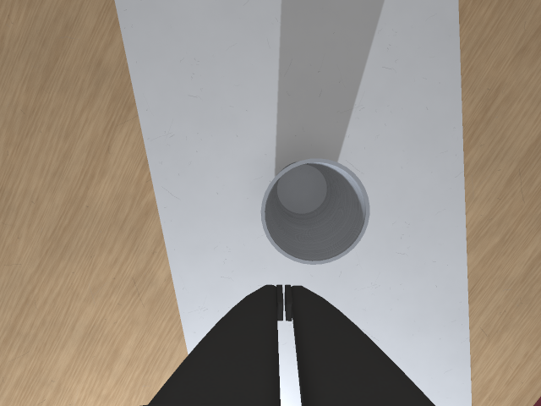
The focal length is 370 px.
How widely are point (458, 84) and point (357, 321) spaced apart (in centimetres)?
28.0

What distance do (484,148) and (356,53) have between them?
0.169 m

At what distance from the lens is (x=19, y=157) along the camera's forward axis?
389 mm

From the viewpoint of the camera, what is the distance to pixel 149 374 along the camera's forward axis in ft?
1.452

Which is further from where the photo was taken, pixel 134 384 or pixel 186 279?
pixel 134 384

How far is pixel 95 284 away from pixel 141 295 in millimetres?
52

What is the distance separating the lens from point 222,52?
0.369 metres

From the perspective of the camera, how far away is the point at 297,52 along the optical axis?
0.370m

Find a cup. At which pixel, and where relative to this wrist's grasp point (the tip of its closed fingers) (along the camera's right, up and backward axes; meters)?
(315, 211), offset (0.043, 0.026, -0.248)

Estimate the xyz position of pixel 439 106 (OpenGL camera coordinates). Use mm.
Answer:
(174, 100, -382)

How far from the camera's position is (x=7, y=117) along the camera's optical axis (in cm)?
38.0

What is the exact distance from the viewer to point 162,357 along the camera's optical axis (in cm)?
43.8

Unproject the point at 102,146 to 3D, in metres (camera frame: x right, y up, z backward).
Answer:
(-0.175, 0.059, -0.387)

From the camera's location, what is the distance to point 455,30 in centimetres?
36.8

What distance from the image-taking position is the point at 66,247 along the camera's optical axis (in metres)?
0.409

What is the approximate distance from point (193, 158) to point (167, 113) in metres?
0.052

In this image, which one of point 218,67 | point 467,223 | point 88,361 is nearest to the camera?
point 218,67
